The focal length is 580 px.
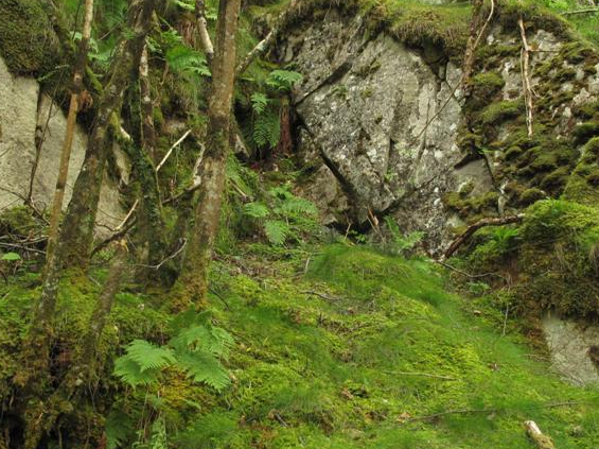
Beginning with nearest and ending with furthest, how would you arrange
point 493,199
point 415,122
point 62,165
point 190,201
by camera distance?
point 62,165 → point 190,201 → point 493,199 → point 415,122

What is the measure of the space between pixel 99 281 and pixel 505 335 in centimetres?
403

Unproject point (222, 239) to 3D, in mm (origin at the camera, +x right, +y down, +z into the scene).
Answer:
(-995, 181, 7636)

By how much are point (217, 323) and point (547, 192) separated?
4.52m

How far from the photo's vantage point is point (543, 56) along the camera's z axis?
8235 millimetres

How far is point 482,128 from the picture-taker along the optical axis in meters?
8.27

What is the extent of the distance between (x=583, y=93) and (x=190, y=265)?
579 centimetres

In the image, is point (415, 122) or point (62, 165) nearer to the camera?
point (62, 165)

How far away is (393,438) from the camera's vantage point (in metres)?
4.12

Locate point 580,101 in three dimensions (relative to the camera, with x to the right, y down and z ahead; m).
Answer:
(3.77, -1.65, 7.51)

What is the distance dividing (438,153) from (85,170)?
5837 millimetres

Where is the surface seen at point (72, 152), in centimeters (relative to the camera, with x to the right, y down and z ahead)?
(-252, -82, 660)

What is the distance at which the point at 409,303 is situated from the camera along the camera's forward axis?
6283 millimetres

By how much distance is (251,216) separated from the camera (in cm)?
825

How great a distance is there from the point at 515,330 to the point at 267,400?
3037 millimetres

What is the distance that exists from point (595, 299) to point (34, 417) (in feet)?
16.3

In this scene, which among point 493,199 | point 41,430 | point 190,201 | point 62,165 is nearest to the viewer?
point 41,430

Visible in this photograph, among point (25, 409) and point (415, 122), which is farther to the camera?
point (415, 122)

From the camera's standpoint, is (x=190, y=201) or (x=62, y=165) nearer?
(x=62, y=165)

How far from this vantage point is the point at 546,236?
631 centimetres

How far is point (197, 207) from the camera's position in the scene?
511 centimetres

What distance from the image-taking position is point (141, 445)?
3.91 metres

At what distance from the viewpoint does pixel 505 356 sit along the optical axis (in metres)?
5.65
